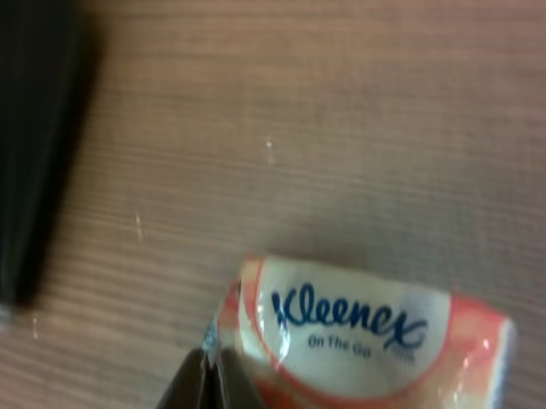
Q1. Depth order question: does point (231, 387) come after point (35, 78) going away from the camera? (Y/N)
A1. N

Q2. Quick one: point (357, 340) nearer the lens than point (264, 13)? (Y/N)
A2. Y

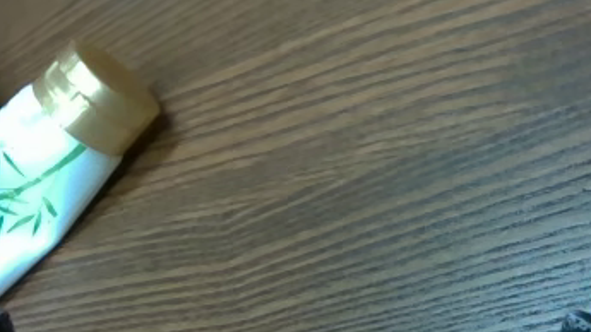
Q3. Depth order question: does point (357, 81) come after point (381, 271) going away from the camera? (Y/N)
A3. Y

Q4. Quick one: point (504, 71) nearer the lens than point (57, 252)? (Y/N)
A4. Y

